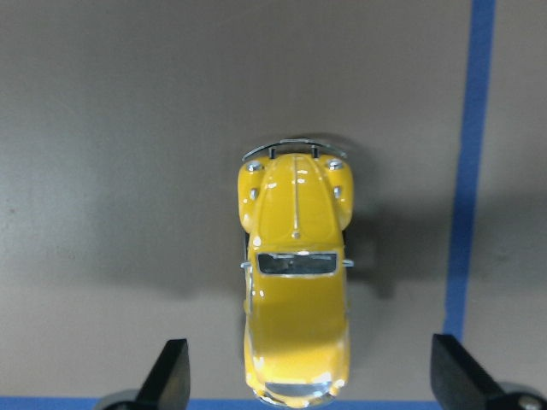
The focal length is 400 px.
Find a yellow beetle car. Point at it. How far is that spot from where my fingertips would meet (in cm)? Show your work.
Where the fingertips would meet: pixel (306, 348), depth ≈ 16.0 cm
Yellow beetle car: pixel (295, 183), depth ≈ 15.4 cm
Ahead = object depth − fingertip depth = 15.4 − 16.0 = -0.6 cm
Right of the fingertips ≈ -0.5 cm
Down from the fingertips ≈ -6.7 cm
Straight-line distance = √(ahead² + right² + down²) = √((-0.6)² + (-0.5)² + (-6.7)²) = 6.7 cm
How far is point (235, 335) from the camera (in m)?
0.195
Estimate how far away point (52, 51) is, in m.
0.171
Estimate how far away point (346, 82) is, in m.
0.172
